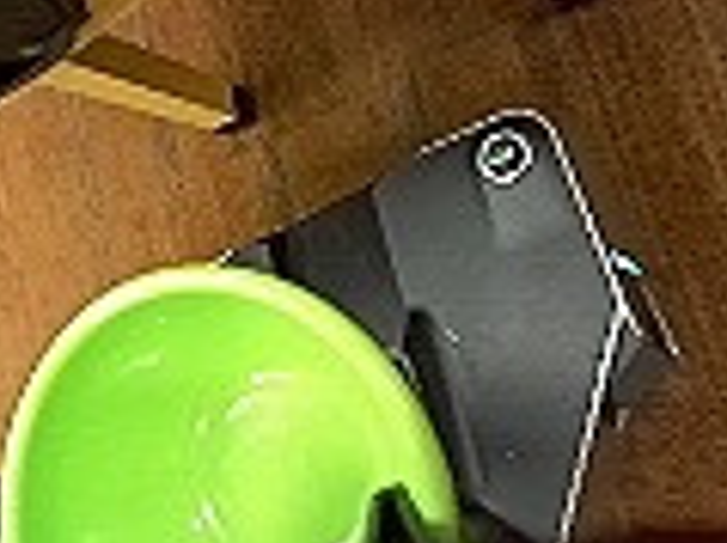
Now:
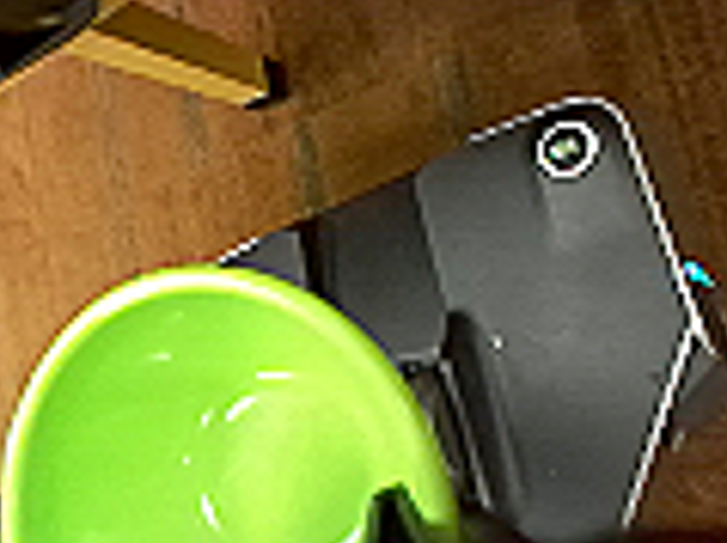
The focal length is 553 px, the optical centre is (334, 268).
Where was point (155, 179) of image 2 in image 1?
[131, 205]
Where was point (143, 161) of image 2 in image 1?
[118, 188]
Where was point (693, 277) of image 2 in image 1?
[619, 265]
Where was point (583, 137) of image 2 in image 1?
[518, 146]
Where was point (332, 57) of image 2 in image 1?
[297, 84]
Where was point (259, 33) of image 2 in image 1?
[228, 64]
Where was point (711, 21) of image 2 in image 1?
[633, 40]
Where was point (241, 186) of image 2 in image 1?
[213, 206]
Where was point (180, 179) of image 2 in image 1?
[155, 204]
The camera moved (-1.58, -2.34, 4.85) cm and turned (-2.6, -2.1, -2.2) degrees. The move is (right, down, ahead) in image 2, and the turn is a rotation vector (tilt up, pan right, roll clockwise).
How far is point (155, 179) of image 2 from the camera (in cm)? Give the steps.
Same point in image 1: (131, 205)
Lens distortion: small
With the camera's turn undone = (131, 205) rotated by (2.6, 2.1, 2.2) degrees = (155, 173)
Shift in y = 173 - 179 = -6 px, too small to triangulate
Depth ≈ 134.3 cm
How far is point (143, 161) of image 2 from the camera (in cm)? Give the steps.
Same point in image 1: (118, 188)
Lens distortion: small
With the camera's turn undone = (118, 188) rotated by (2.6, 2.1, 2.2) degrees = (143, 156)
Shift in y = 156 - 161 = -5 px, too small to triangulate
Depth ≈ 136.8 cm
